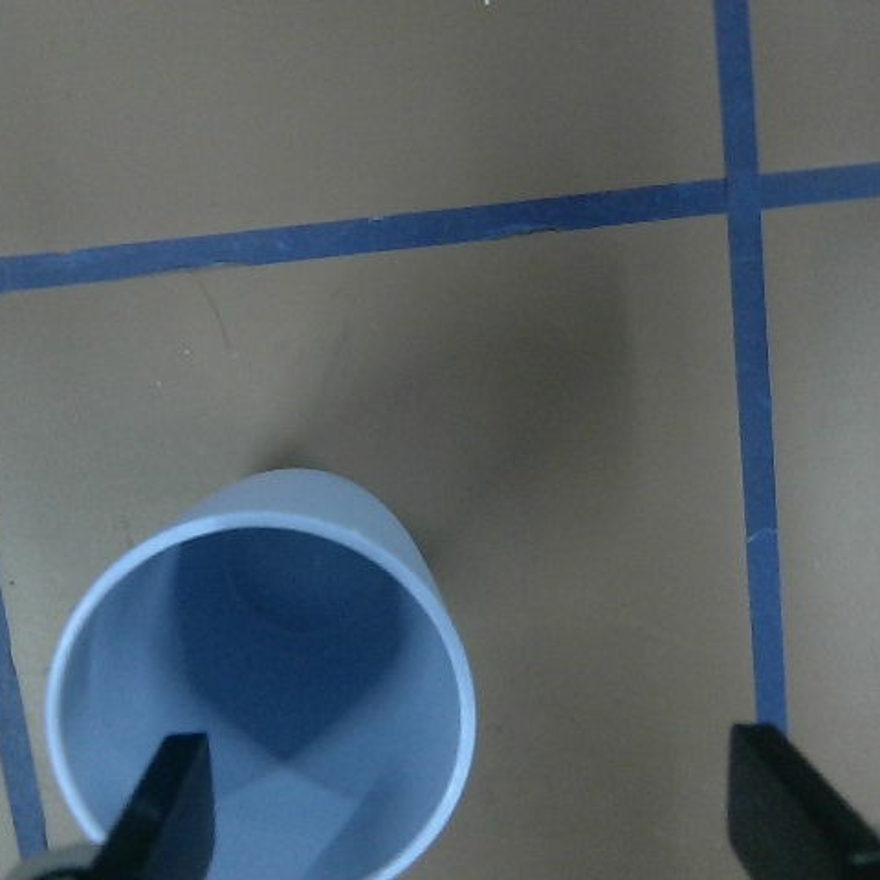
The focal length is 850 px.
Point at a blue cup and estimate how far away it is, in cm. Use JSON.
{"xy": [263, 679], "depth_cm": 23.7}
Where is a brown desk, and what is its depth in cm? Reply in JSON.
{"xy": [362, 112], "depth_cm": 23.8}
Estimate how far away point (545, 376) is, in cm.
25.0
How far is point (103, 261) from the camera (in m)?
0.242
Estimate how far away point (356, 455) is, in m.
0.252
